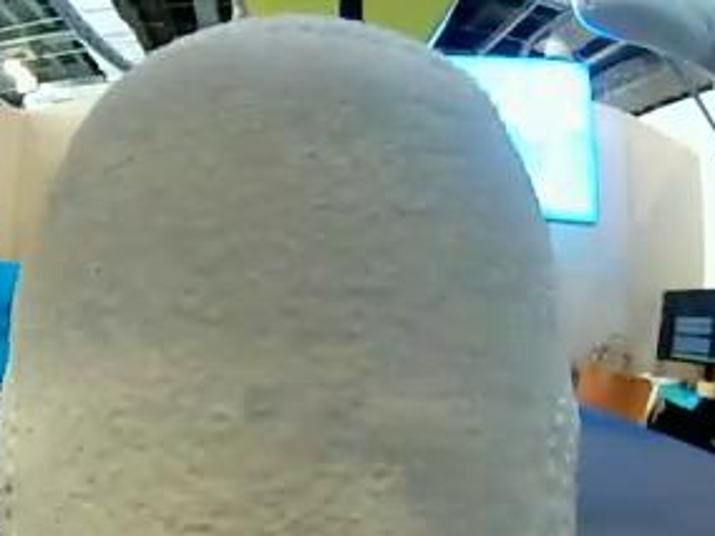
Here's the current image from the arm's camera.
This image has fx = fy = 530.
Query: Please report the distance between the lens and point <545, 76>.
[a] 1.09 m
[b] 1.92 m
Result: b
Query: Compared with point <383, 431>, is point <635, 177> closer to the camera?
[a] Yes
[b] No
Result: b
Query: Farther one, point <640, 104> or point <605, 117>?
[a] point <640, 104>
[b] point <605, 117>
Result: a
Query: How far is point <21, 11> from where the picture was taken?
[a] 2.31 m
[b] 14.56 m
[c] 7.88 m
[d] 4.26 m
Result: d
